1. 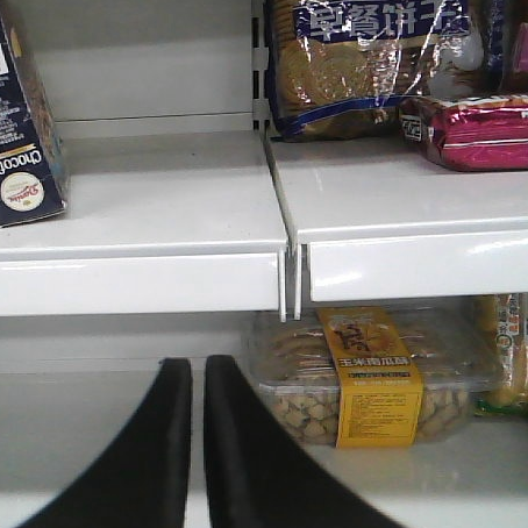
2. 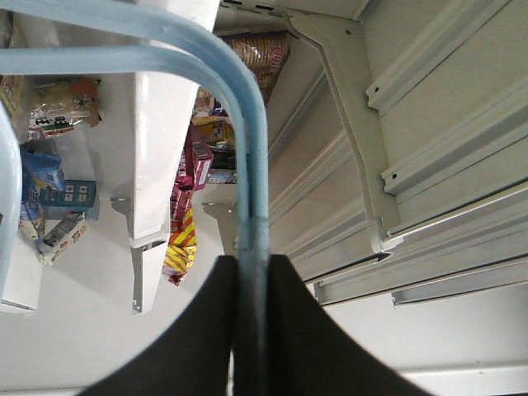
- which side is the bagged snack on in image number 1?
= right
